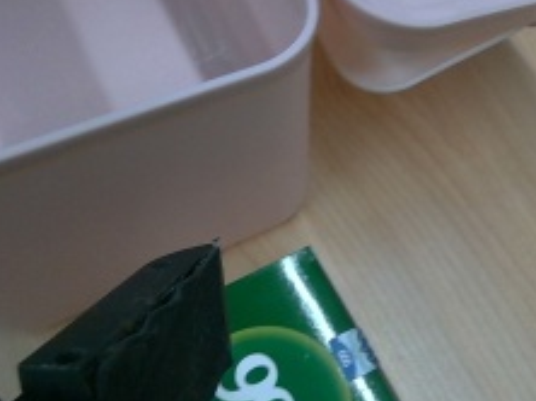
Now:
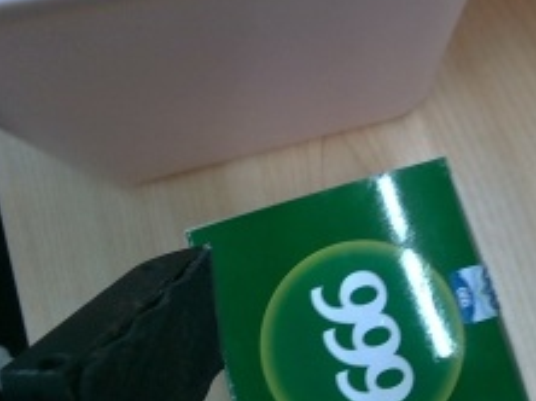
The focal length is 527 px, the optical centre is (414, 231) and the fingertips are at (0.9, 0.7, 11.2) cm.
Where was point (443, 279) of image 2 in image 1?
[324, 346]
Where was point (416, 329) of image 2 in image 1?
[308, 394]
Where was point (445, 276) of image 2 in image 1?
[326, 343]
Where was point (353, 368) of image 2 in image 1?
out of view
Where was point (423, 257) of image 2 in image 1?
[304, 331]
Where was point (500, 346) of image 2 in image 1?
[385, 394]
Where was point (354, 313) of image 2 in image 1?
[251, 391]
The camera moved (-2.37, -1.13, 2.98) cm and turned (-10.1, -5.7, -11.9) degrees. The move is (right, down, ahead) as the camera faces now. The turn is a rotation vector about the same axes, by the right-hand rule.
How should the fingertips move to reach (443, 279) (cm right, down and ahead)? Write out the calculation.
Match in image 1: (324, 346)
Lens distortion: small
Without the rotation = (324, 346) rotated by (10.1, 5.7, 11.9) degrees = (367, 236)
Disparity in x = 367 - 443 = -76 px
Pixels from centre = 367 - 414 = -47 px
Depth = (focal length * move right - pixels from centre * move ahead) / disparity = (527 * (-2.37) - (-47) * 2.98) / (-76) = (-1248.99 - (-140.06)) / (-76) = -1108.93 / (-76) = 14.6 cm
Right of the camera = (x - centre x) * depth / focal length = (443 - 414) * 14.6 / 527 = 0.8 cm
Down from the camera = (y - centre y) * depth / focal length = (279 - 231) * 14.6 / 527 = 1.3 cm
Offset = (right, down, depth) - fingertips = (0.8, 1.3, 14.6) - (0.9, 0.7, 11.2) = (-0.1, 0.6, 3.4) cm
Would the fingertips close on that exact spot? no
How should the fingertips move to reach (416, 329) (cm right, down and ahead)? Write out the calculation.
Match in image 1: (308, 394)
Lens distortion: small
Without the rotation = (308, 394) rotated by (10.1, 5.7, 11.9) degrees = (344, 277)
Disparity in x = 344 - 416 = -72 px
Pixels from centre = 344 - 414 = -70 px
Depth = (focal length * move right - pixels from centre * move ahead) / disparity = (527 * (-2.37) - (-70) * 2.98) / (-72) = (-1248.99 - (-208.6)) / (-72) = -1040.39 / (-72) = 14.4 cm
Right of the camera = (x - centre x) * depth / focal length = (416 - 414) * 14.4 / 527 = 0.1 cm
Down from the camera = (y - centre y) * depth / focal length = (329 - 231) * 14.4 / 527 = 2.7 cm
Offset = (right, down, depth) - fingertips = (0.1, 2.7, 14.4) - (0.9, 0.7, 11.2) = (-0.8, 2.0, 3.2) cm
Would the fingertips close on that exact spot? no
